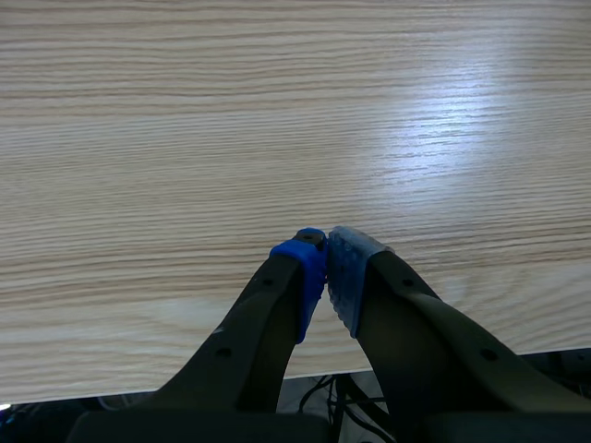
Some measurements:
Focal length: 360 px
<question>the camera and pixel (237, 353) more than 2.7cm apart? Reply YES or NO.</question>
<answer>YES</answer>
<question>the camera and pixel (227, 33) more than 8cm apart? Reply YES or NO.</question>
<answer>YES</answer>
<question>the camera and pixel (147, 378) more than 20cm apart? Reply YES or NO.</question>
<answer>NO</answer>
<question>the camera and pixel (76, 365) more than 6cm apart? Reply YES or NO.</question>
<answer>YES</answer>
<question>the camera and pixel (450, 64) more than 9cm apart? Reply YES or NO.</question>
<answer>YES</answer>
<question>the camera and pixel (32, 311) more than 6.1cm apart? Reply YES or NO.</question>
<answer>YES</answer>
